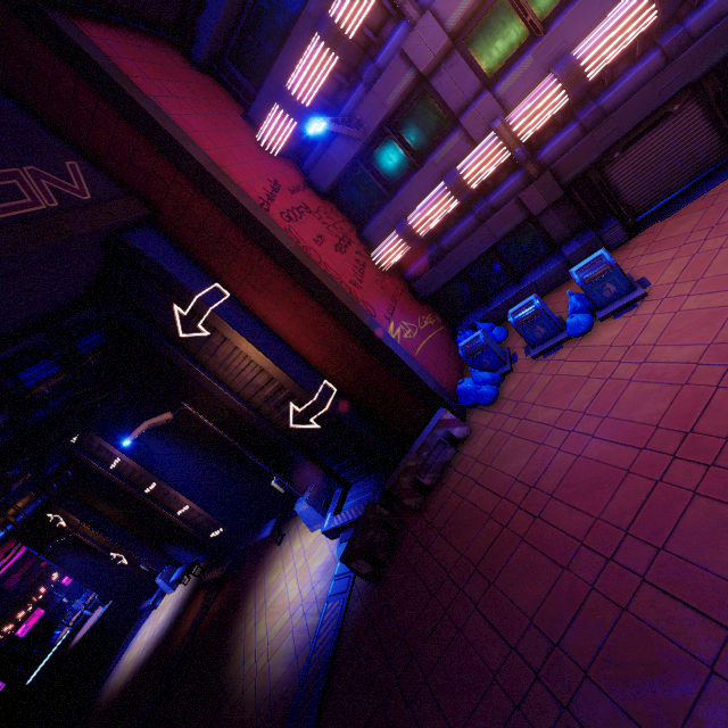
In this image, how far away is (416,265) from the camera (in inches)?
480

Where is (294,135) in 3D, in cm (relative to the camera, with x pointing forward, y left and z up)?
(1059, 203, 663)

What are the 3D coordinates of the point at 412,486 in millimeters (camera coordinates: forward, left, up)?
(8805, -1169, -2958)

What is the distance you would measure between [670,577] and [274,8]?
14517 millimetres

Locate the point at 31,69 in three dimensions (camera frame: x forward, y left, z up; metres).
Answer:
(7.74, 7.08, 6.25)

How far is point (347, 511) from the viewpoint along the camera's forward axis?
10.3m

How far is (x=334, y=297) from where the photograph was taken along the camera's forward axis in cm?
872

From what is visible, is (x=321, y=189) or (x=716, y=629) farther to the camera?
(x=321, y=189)

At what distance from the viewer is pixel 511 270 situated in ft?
38.2

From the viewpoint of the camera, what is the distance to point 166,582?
18.7 metres

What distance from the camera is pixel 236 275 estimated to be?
9.31 m

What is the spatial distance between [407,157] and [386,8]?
3.28m

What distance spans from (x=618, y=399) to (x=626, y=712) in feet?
14.9

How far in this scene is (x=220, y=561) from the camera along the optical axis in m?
16.1

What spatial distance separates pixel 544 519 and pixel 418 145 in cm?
1019

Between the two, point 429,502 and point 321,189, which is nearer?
point 429,502

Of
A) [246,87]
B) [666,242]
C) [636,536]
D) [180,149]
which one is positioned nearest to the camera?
[636,536]

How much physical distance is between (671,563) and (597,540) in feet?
2.95

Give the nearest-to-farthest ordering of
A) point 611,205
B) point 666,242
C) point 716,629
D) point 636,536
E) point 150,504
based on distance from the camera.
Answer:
1. point 716,629
2. point 636,536
3. point 666,242
4. point 611,205
5. point 150,504

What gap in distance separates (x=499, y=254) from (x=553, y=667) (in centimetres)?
1029

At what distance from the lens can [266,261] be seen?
8859 millimetres

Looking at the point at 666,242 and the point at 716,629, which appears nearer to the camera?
the point at 716,629

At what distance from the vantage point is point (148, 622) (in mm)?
18328
